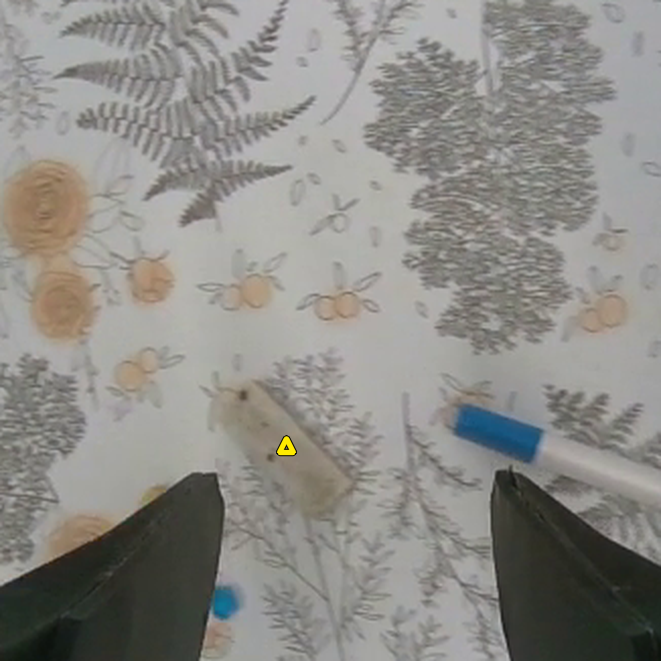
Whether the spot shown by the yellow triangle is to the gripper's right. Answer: no
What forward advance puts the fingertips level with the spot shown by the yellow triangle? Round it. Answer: 0.09m
